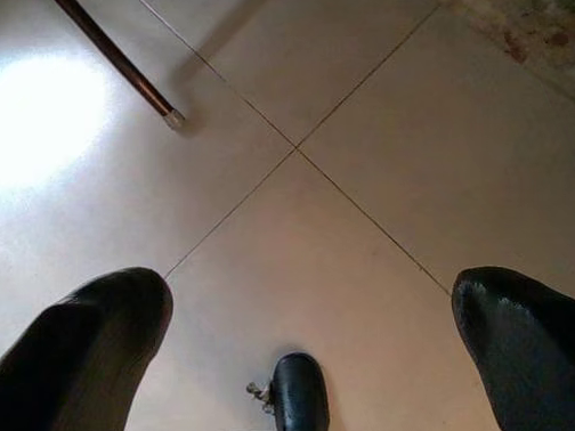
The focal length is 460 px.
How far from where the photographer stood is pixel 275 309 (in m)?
0.630

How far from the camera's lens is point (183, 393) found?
0.625m

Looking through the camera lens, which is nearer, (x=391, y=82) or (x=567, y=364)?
(x=567, y=364)

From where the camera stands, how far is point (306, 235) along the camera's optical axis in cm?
64.3

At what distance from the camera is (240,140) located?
2.226 ft

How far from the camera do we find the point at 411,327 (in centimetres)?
59.7

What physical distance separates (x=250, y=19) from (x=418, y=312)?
49.6 centimetres

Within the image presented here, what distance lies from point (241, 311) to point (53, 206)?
1.110 ft

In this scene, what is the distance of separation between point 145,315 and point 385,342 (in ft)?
1.828

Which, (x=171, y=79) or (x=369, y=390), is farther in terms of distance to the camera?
(x=171, y=79)

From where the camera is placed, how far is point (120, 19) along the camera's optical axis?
73.4cm

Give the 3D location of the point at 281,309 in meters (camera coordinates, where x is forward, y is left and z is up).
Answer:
(0.629, 0.009, -0.132)

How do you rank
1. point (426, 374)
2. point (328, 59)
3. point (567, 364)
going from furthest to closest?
point (328, 59) > point (426, 374) > point (567, 364)

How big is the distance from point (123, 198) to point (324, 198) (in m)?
0.302

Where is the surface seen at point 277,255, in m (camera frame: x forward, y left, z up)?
(0.643, 0.014, -0.059)

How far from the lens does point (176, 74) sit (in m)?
0.707

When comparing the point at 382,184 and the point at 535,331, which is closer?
the point at 535,331

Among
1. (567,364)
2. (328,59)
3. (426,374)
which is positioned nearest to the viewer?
(567,364)

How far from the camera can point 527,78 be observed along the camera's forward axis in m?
0.632

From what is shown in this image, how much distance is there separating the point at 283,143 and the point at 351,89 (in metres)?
0.126

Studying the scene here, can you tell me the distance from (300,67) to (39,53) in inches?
17.08

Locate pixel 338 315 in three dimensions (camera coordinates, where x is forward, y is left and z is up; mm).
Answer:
(617, -69, -137)

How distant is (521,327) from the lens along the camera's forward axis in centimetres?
7.4
